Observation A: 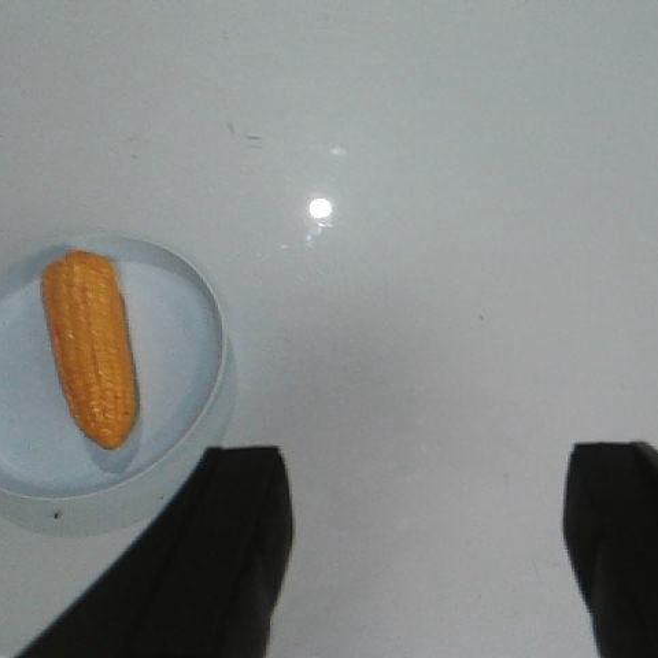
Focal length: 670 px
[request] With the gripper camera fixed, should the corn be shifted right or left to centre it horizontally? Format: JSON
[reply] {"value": "right"}
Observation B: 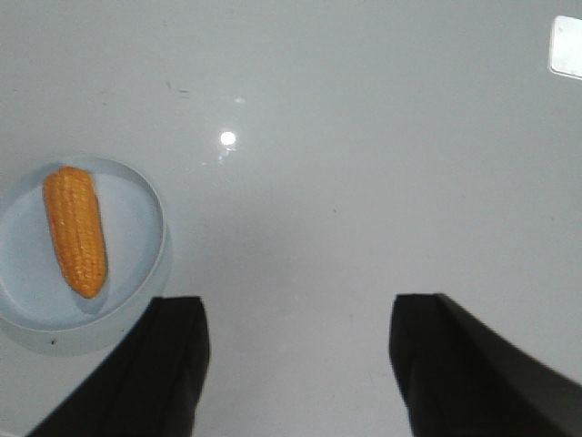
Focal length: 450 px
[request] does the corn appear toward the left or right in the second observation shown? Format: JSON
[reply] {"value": "left"}
